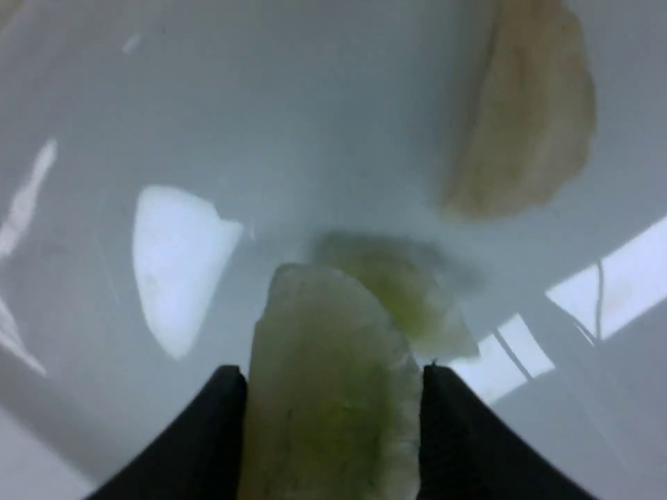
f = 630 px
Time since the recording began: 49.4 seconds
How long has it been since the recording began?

It has been 49.4 seconds since the recording began.

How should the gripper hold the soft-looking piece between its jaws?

Squeeze it gently so it doesn't get crushed or torn.

Estimate depth: the surface at x=520, y=156.

136 millimetres.

What is the depth value of the pale green dumpling @ x=331, y=389?

103 millimetres.

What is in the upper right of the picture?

It is a pale tan, curved piece that looks like a dumpling.

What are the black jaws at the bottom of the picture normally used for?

They are used for gripping and picking things up.

